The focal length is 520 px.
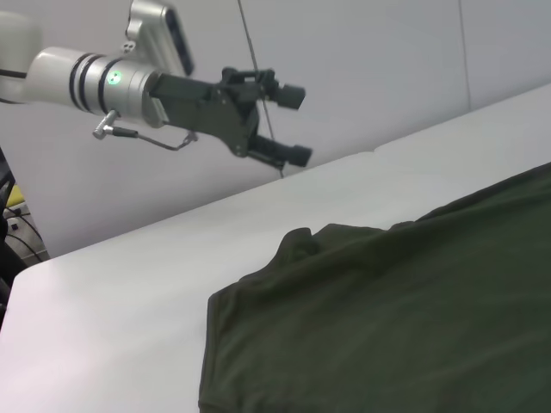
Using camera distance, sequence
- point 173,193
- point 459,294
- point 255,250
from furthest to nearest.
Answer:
point 173,193, point 255,250, point 459,294

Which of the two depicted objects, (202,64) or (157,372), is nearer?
(157,372)

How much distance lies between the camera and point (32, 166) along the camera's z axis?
0.79 meters

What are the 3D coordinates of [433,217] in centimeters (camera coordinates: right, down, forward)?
(17.5, 1.0, 59.9)

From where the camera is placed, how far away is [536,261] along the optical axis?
0.48m

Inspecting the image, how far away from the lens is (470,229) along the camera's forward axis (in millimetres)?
556

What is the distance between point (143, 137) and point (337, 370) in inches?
21.13

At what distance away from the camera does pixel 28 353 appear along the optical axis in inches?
21.86

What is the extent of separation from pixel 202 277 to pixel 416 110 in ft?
1.81

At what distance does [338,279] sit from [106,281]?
323 millimetres

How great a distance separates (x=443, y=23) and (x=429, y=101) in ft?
0.45

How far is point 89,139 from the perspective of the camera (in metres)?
0.80

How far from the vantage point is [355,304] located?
483mm

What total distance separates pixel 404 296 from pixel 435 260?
2.60 inches

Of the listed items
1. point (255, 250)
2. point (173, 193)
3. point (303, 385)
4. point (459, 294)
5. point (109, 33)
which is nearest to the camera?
point (303, 385)

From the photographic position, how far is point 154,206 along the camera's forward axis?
864 millimetres

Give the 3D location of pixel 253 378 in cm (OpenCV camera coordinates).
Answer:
(-2.2, 13.7, 42.2)

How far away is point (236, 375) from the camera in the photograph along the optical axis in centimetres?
42.9

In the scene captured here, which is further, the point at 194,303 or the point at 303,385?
the point at 194,303

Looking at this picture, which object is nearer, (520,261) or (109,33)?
(520,261)

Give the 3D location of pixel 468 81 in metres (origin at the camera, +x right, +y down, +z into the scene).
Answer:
(0.351, -0.237, 0.980)

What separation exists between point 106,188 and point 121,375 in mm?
417

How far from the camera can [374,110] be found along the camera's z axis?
933 mm
